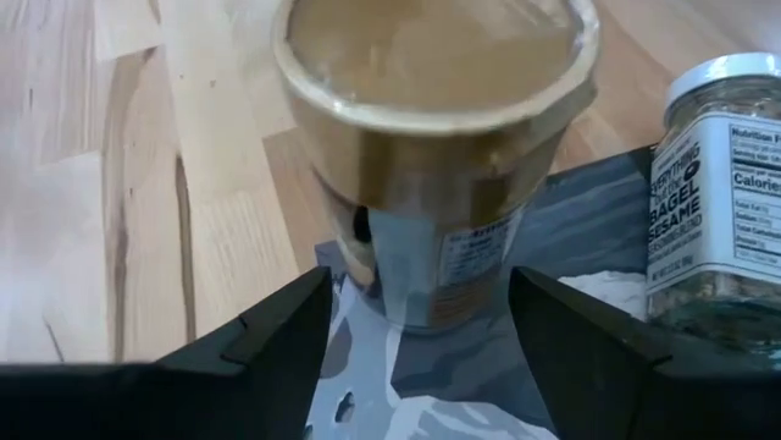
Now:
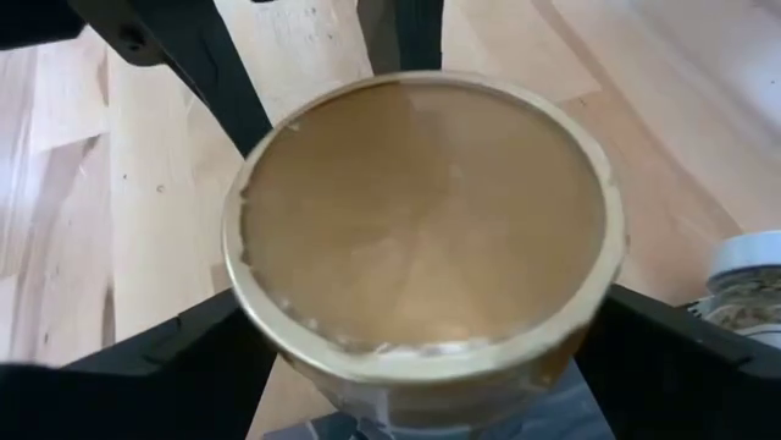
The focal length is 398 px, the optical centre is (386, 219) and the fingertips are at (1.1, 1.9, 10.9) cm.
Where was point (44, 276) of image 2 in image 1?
[123, 149]
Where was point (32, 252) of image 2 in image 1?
[110, 135]
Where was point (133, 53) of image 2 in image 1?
out of view
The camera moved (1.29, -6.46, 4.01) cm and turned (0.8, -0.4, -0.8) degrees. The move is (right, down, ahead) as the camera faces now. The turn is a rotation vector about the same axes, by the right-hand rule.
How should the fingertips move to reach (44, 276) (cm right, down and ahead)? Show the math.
Same point in image 1: (123, 149)
Lens distortion: small
Without the rotation = (123, 149) rotated by (-0.8, 0.4, 0.8) degrees = (129, 151)
Parallax in y = 151 - 276 = -125 px
Pixels from centre = 151 - 219 = -68 px
Depth = (focal length · move down - pixels from centre · move ahead) / parallax = (398 · (-6.46) - (-68) · 4.01) / (-125) = (-2571.08 - (-272.68)) / (-125) = -2298.4 / (-125) = 18.4 cm
Right of the camera ≈ -16.0 cm
Down from the camera ≈ 2.7 cm
Offset = (right, down, depth) - fingertips = (-16.0, 2.7, 18.4) - (1.1, 1.9, 10.9) = (-17.1, 0.8, 7.5) cm
Between the fingers? no
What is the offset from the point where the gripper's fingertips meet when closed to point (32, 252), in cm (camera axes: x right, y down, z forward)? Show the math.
Same point in image 1: (110, 135)
Lens distortion: small
Without the rotation = (110, 135) rotated by (-0.8, 0.4, 0.8) degrees = (116, 137)
Parallax in y = 137 - 252 = -115 px
Pixels from centre = 137 - 219 = -82 px
Depth = (focal length · move down - pixels from centre · move ahead) / parallax = (398 · (-6.46) - (-82) · 4.01) / (-115) = (-2571.08 - (-328.82)) / (-115) = -2242.26 / (-115) = 19.5 cm
Right of the camera ≈ -17.5 cm
Down from the camera ≈ 1.6 cm
Offset = (right, down, depth) - fingertips = (-17.5, 1.6, 19.5) - (1.1, 1.9, 10.9) = (-18.6, -0.3, 8.6) cm
Between the fingers? no
